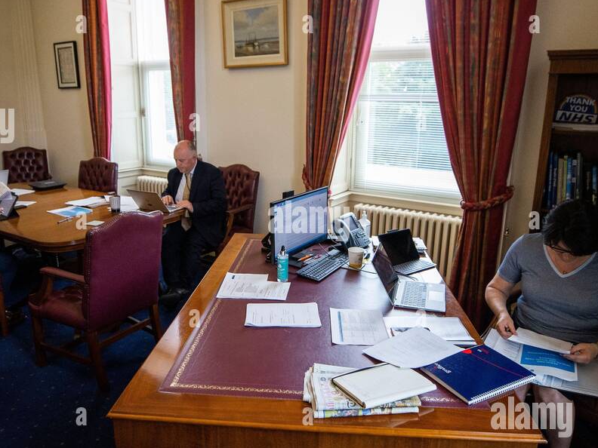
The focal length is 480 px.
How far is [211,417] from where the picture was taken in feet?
4.18

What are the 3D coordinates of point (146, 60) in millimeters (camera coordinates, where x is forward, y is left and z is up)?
(5575, 1716, 1824)

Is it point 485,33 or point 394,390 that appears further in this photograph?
point 485,33

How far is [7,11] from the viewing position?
585 centimetres

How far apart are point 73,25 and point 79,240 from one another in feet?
12.0

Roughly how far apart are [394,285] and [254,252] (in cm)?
94

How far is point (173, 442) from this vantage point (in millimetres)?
1296

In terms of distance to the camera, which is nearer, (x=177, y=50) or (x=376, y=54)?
(x=376, y=54)

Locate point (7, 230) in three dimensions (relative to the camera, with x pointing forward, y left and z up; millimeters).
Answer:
(3256, 1954, -53)

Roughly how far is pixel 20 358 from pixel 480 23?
3620mm

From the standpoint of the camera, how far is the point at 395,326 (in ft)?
5.99

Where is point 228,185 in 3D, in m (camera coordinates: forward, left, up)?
(4.46, 0.65, 0.35)

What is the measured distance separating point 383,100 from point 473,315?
183cm

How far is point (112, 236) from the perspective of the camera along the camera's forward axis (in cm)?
254

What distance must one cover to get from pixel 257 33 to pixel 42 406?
3.24 m

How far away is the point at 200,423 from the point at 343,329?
2.28ft

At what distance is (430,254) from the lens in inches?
143

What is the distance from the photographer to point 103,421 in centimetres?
247

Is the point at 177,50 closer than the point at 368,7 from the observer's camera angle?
No

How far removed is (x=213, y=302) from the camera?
6.68ft

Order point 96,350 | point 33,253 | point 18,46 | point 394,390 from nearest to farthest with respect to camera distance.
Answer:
point 394,390 → point 96,350 → point 33,253 → point 18,46

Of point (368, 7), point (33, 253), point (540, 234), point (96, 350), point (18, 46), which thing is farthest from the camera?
point (18, 46)

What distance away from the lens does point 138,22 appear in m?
5.53
